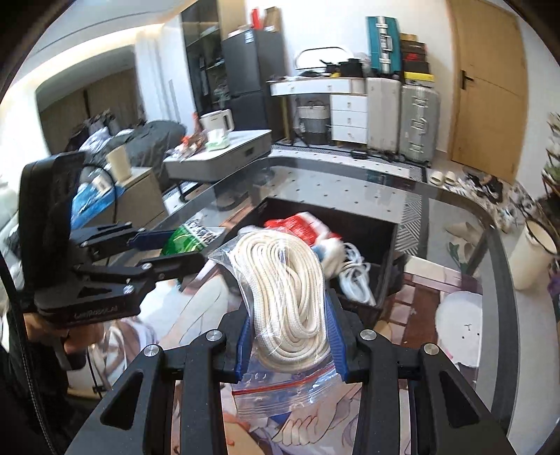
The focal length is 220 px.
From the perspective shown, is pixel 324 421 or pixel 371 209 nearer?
pixel 324 421

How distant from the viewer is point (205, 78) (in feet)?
6.769

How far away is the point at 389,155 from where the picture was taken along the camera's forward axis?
1.710 metres

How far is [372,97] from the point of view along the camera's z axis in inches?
56.89

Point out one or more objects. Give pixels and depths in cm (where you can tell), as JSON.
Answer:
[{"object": "black bin", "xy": [384, 251]}, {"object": "printed mat", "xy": [455, 321], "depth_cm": 19.1}]

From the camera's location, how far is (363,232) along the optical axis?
252 mm

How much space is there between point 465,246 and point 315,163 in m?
0.452

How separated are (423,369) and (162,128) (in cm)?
230.2

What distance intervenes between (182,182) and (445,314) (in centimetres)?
152.0

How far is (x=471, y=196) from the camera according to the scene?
103.2 cm

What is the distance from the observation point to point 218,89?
2.159 m

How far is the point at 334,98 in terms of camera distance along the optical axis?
164.4cm

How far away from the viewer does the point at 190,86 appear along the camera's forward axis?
222.0 centimetres

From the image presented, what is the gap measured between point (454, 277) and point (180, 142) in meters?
2.097

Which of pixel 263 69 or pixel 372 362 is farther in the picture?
pixel 263 69

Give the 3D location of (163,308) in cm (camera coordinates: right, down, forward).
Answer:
(-17.2, 9.0, 24.6)

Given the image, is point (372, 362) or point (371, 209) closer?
point (372, 362)

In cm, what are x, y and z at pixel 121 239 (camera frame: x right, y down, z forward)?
(-16.7, -0.3, 16.5)
